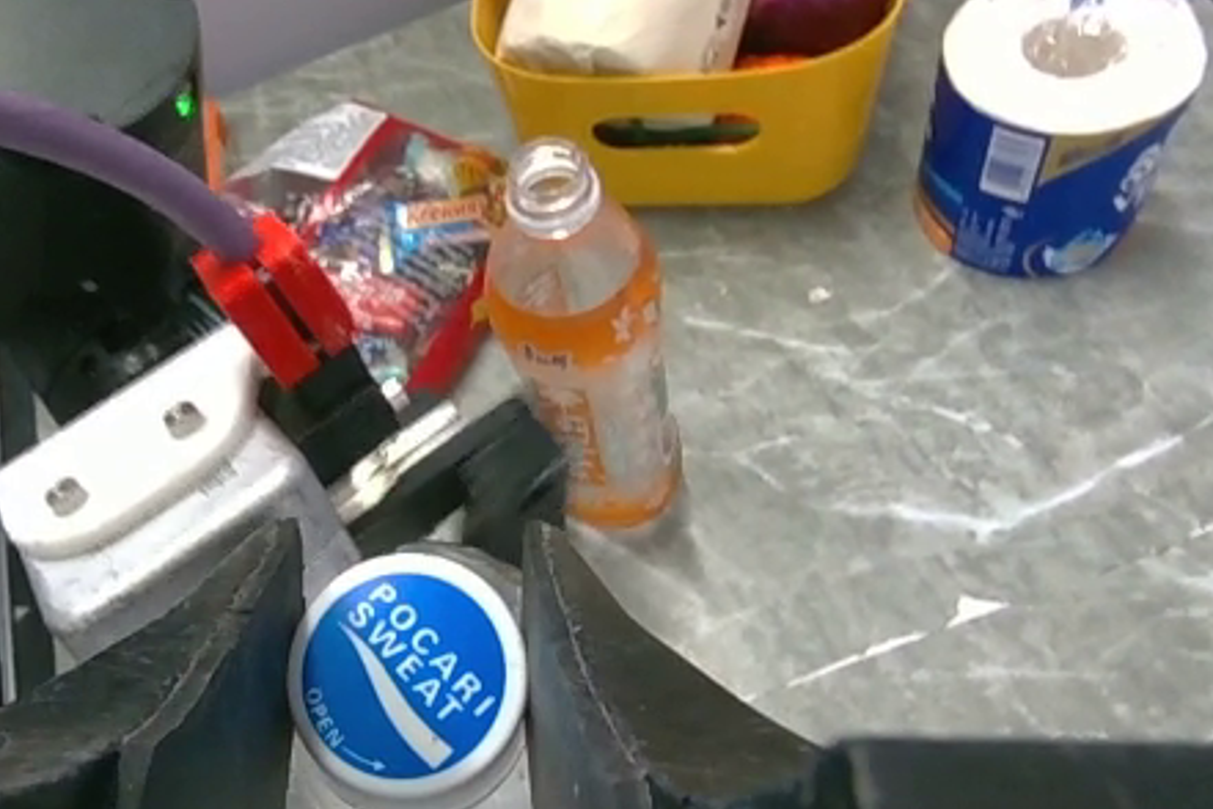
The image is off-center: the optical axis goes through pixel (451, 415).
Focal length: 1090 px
(1) From the gripper camera's point of view, where exactly is the orange bottle? Please answer with x, y, z in millimeters using the axes x forward, y right, z down.
Solution: (384, 47, -21)
